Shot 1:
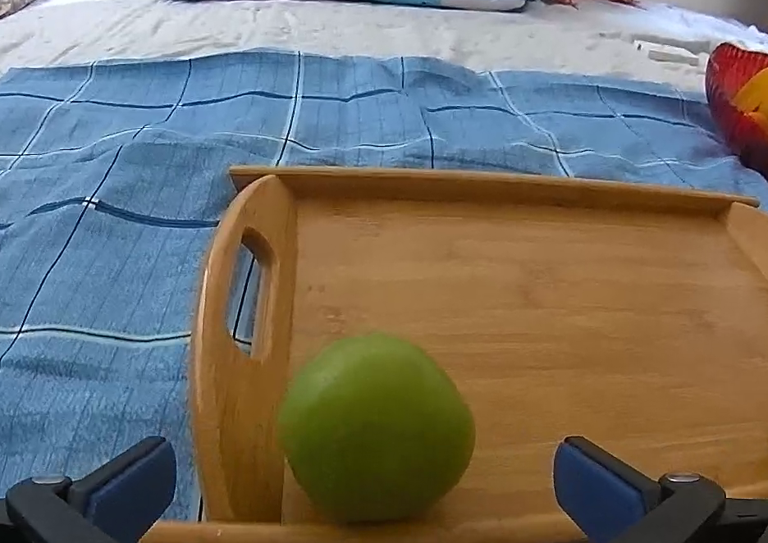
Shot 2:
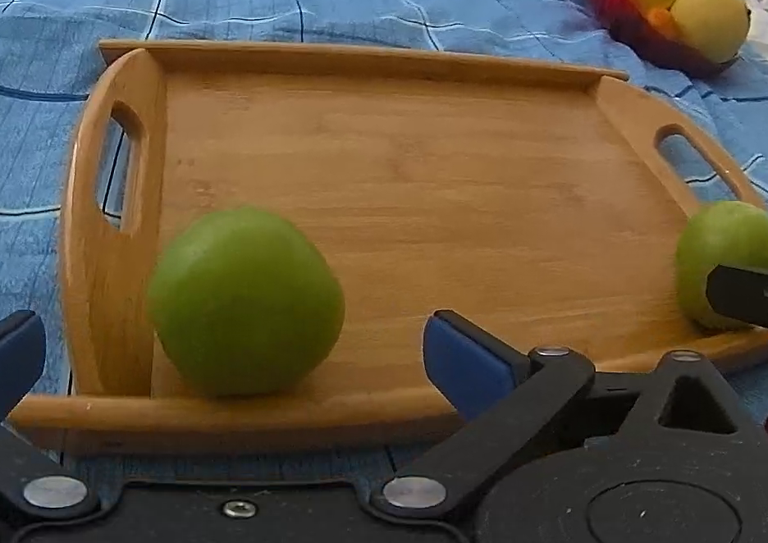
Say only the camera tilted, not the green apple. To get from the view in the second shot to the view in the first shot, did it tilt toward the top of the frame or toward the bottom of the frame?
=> Toward the top of the frame
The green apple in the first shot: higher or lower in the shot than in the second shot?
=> Lower
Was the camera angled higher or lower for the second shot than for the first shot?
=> Lower
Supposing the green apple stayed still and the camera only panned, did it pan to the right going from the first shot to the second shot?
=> Yes
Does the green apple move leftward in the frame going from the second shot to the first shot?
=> No
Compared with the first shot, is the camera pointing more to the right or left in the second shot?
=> Right
